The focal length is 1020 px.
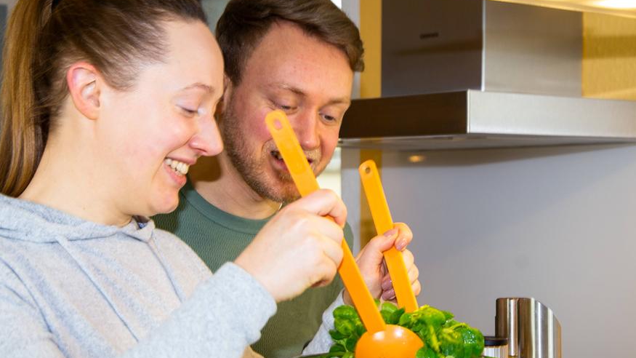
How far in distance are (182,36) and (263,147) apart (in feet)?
1.88

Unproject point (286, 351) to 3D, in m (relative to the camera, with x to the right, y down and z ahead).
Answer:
(-0.05, 0.29, 1.69)

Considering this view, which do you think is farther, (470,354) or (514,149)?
(514,149)

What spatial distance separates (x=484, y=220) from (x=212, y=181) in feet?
2.56

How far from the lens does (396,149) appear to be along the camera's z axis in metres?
2.38

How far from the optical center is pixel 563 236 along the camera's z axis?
6.81 ft

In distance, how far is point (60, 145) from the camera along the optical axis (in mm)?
1108

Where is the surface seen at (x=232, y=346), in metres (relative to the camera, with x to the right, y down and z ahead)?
(-0.07, 0.14, 0.87)

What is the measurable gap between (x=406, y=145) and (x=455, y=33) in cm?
30

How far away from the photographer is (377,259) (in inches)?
50.9

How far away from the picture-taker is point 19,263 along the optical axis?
1.02 metres

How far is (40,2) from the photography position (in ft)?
3.88

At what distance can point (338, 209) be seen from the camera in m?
1.02

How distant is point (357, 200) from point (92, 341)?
1587mm

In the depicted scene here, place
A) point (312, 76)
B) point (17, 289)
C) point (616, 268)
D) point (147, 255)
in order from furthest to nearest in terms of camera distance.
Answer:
point (616, 268), point (312, 76), point (147, 255), point (17, 289)

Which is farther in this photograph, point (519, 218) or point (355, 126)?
point (519, 218)

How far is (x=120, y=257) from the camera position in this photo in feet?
3.78

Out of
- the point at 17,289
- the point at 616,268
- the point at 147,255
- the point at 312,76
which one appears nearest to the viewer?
the point at 17,289

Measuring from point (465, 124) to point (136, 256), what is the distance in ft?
1.96

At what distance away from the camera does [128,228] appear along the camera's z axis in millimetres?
1188

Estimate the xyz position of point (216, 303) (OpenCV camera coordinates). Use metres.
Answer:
(-0.09, 0.11, 0.87)

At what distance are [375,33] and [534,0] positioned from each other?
1.20m

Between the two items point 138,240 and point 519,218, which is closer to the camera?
point 138,240
